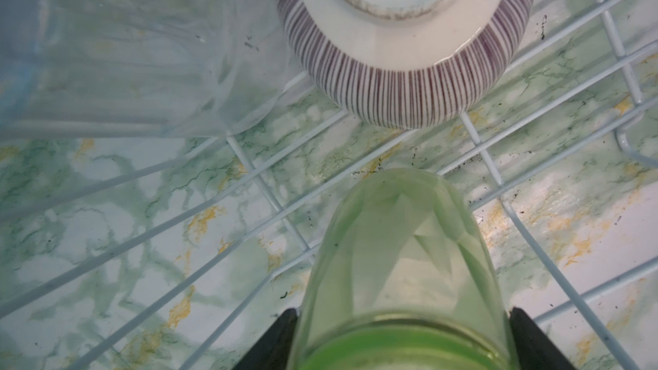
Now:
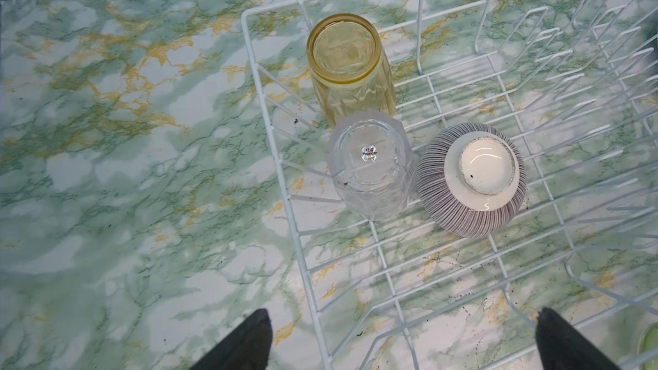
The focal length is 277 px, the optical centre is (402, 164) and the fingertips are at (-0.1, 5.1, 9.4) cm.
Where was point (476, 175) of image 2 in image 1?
out of view
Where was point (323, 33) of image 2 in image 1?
out of view
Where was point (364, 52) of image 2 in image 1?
out of view
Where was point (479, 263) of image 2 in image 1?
[456, 163]
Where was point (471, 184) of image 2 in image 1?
out of view
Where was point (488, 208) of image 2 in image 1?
[421, 60]
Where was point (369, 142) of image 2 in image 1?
out of view
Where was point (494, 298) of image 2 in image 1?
[485, 211]
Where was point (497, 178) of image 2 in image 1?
out of view
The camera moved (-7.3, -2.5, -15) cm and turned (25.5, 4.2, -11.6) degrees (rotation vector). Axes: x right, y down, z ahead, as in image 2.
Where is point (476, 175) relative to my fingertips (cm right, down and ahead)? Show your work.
In image 1: out of view, so can't triangulate
Estimated depth ≈ 24.3 cm
Right of the camera = (x − centre x) × depth / focal length = (476 − 402) × 24.3 / 277 = 6.5 cm
Down from the camera = (y − centre y) × depth / focal length = (175 − 164) × 24.3 / 277 = 1.0 cm
Offset = (right, down, depth) − fingertips = (6.5, 1.0, 24.3) − (-0.1, 5.1, 9.4) = (6.6, -4.1, 14.9) cm
Would the fingertips close on that exact spot? no
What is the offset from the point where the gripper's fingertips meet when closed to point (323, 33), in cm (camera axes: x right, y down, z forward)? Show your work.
In image 1: out of view, so can't triangulate
Estimated depth ≈ 23.1 cm
Right of the camera ≈ -6.6 cm
Down from the camera ≈ -10.2 cm
Offset = (right, down, depth) − fingertips = (-6.6, -10.2, 23.1) − (-0.1, 5.1, 9.4) = (-6.5, -15.3, 13.7) cm
Would the fingertips close on that exact spot? no
